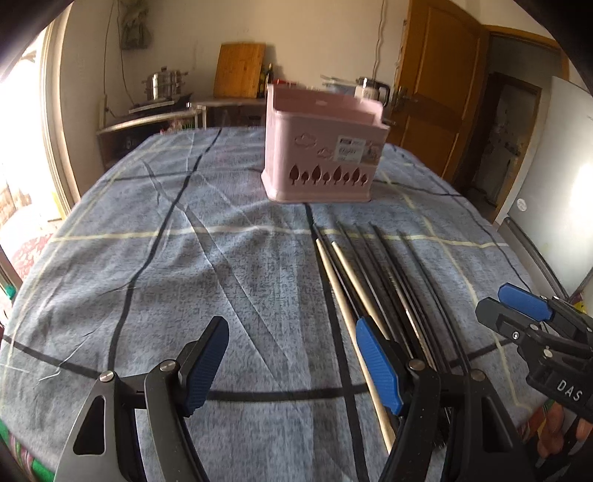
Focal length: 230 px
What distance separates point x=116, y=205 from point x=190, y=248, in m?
0.165 m
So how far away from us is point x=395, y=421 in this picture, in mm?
109 mm
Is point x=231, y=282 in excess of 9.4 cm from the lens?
yes
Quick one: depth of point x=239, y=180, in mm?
302 mm
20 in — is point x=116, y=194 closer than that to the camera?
yes
